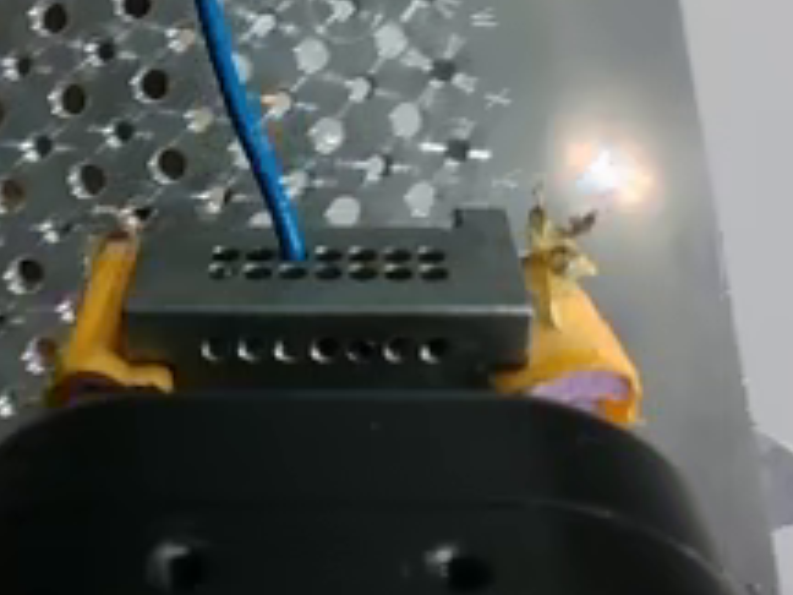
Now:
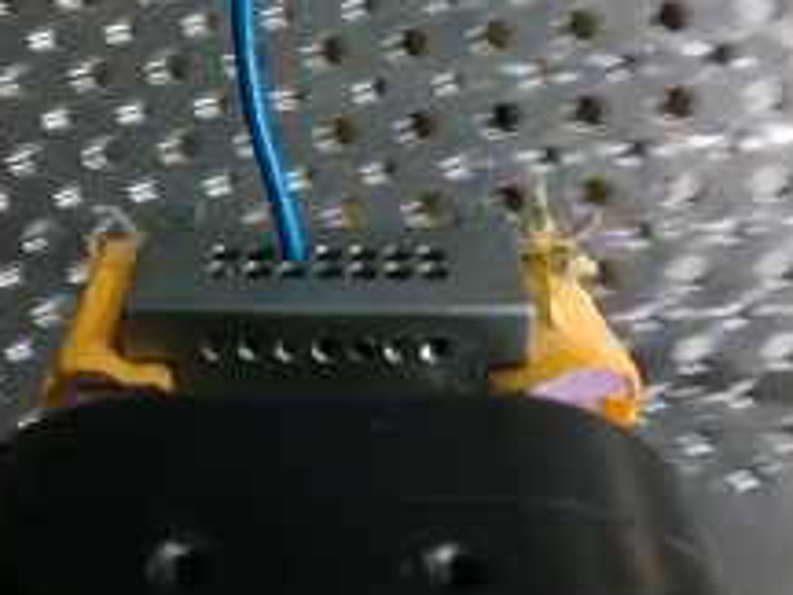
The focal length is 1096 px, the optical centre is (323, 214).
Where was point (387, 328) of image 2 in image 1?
moved
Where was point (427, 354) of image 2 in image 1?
moved
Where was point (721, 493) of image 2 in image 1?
out of view
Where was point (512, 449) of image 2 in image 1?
on the gripper
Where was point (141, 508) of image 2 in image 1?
on the gripper
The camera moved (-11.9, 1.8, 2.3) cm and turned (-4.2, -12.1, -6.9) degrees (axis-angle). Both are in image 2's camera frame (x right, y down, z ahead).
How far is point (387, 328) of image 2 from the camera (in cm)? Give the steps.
Same point in image 1: it moved, so can't triangulate
Estimated depth ≈ 11.2 cm
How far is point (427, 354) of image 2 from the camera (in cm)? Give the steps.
Same point in image 1: it moved, so can't triangulate
Estimated depth ≈ 11.3 cm
